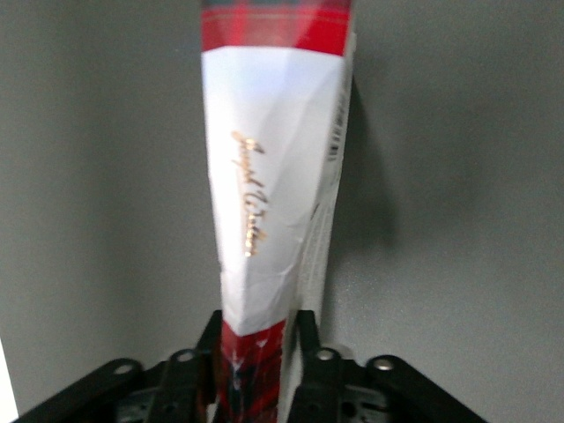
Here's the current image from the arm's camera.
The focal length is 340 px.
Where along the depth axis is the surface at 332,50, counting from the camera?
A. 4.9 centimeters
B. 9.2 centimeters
B
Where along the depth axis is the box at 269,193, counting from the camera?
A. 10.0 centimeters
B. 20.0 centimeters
A
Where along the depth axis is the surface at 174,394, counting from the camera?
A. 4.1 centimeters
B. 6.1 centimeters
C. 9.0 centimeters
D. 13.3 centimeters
C
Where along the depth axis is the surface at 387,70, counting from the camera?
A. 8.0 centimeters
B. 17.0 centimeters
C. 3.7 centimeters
B
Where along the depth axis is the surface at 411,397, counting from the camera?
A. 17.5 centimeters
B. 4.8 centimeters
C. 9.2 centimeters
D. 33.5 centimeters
C
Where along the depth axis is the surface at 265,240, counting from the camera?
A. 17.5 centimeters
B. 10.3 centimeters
B
